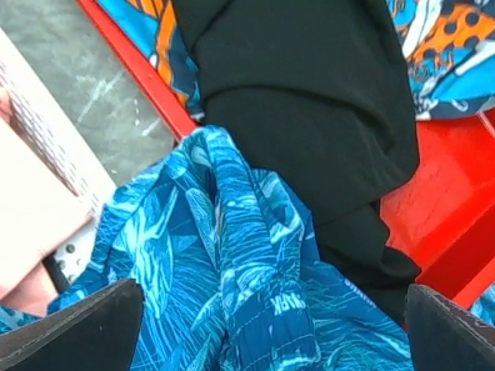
Along the image's horizontal axis, which side of the multicolour cloth at (471, 51) do the jaws fall on? Answer in JSON.
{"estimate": "left"}
Would the gripper fingertips undershoot the multicolour cloth at (471, 51) given a forward move of 200 mm? Answer in JSON.
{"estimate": true}
